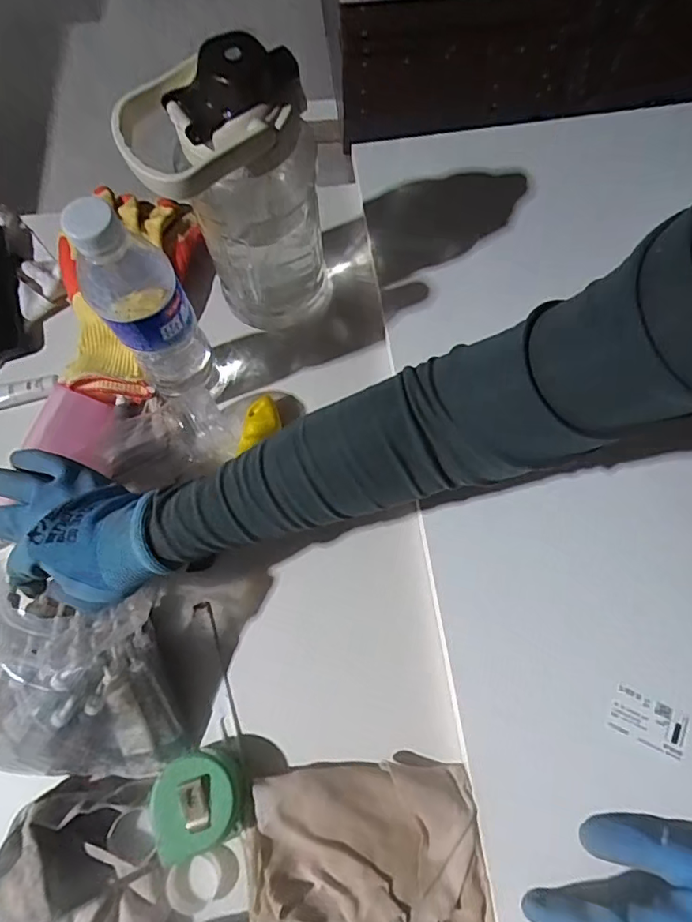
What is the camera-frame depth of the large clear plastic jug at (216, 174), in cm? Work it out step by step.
Edge pixels: (166, 72), (325, 310)
True size across the line of sight: about 23.8 cm
Size in pixels = sqrt((325 - 166)^2 + (310 - 72)^2) = 286 px
Focal length: about 520 px
Distance = focal length * true size / size in pixels = 520 * 23.8 / 286 = 43.3 cm
